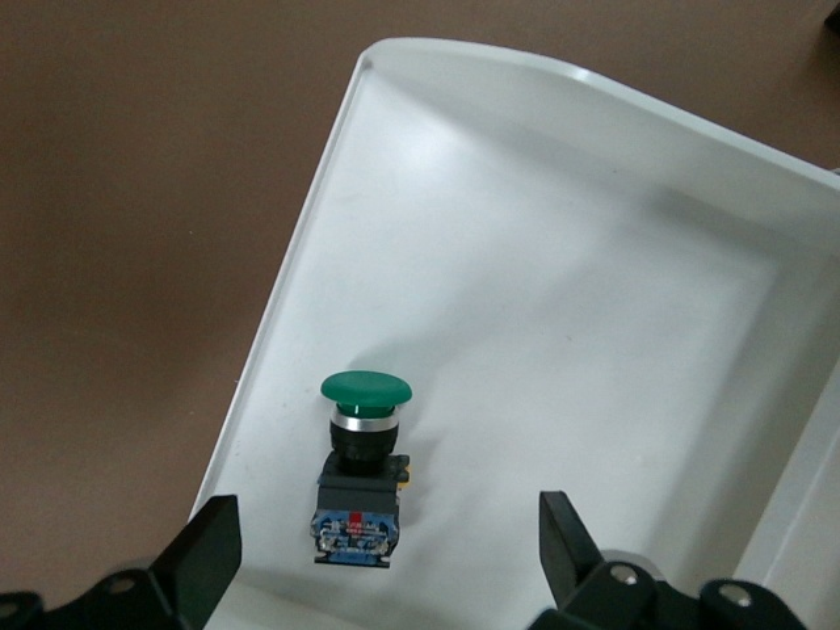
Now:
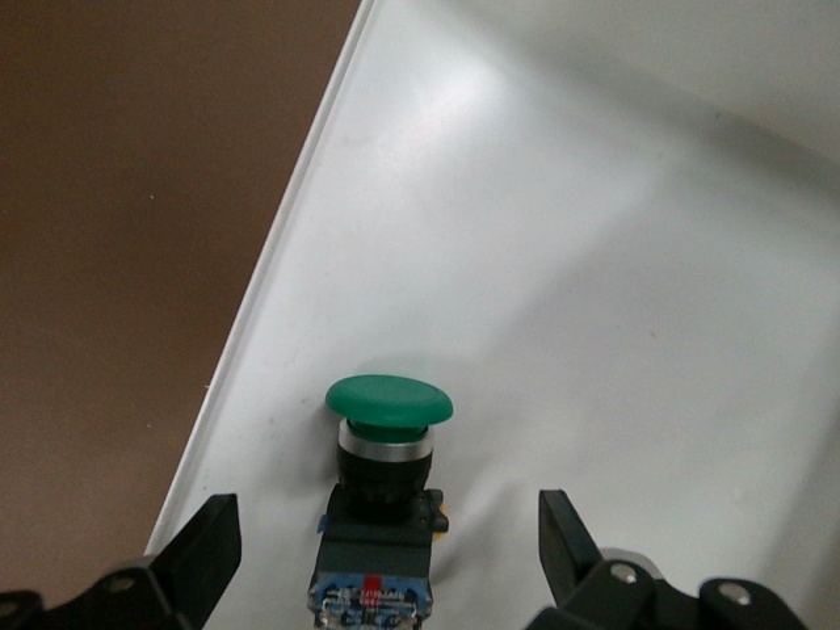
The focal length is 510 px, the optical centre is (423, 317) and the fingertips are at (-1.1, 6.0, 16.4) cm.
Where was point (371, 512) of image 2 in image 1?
[354, 468]
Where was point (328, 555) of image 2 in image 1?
[324, 498]
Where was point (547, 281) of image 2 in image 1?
[488, 301]
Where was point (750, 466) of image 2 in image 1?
[648, 438]
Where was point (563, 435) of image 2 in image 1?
[498, 412]
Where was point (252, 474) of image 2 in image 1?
[271, 444]
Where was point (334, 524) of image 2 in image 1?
[328, 477]
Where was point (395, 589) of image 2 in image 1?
[372, 522]
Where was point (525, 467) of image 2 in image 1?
[469, 436]
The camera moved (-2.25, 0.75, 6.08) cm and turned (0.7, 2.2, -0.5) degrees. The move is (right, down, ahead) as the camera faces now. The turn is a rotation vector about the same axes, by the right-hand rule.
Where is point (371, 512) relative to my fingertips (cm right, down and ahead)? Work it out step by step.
Match in image 1: (354, 468)
Lens distortion: small
Without the rotation = (354, 468) rotated by (-0.7, -2.2, 0.5) degrees = (332, 475)
Shift in x = 332 - 371 = -39 px
Pixels from centre = 332 - 423 = -91 px
Depth = (focal length × move right - pixels from centre × move ahead) / shift = (510 × (-2.25) - (-91) × 6.08) / (-39) = (-1147.5 - (-553.28)) / (-39) = -594.22 / (-39) = 15.2 cm
Right of the camera = (x - centre x) × depth / focal length = (371 - 423) × 15.2 / 510 = -1.5 cm
Down from the camera = (y - centre y) × depth / focal length = (512 - 317) × 15.2 / 510 = 5.8 cm
From the fingertips = (right, down, depth) - fingertips = (-1.5, 5.8, 15.2) - (-1.1, 6.0, 16.4) = (-0.4, -0.2, -1.2) cm
Would closing now pinch that exact spot? yes
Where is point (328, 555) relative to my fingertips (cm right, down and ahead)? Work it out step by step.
Match in image 1: (324, 498)
Lens distortion: small
Without the rotation = (324, 498) rotated by (-0.7, -2.2, 0.5) degrees = (301, 506)
Shift in y = 506 - 555 = -49 px
Pixels from centre = 506 - 317 = 189 px
Depth = (focal length × move down - pixels from centre × move ahead) / shift = (510 × 0.75 - 189 × 6.08) / (-49) = (382.5 - 1149.12) / (-49) = -766.62 / (-49) = 15.6 cm
Right of the camera = (x - centre x) × depth / focal length = (328 - 423) × 15.6 / 510 = -2.9 cm
Down from the camera = (y - centre y) × depth / focal length = (555 - 317) × 15.6 / 510 = 7.3 cm
From the fingertips = (right, down, depth) - fingertips = (-2.9, 7.3, 15.6) - (-1.1, 6.0, 16.4) = (-1.8, 1.3, -0.8) cm
Would closing now pinch that exact spot? maybe
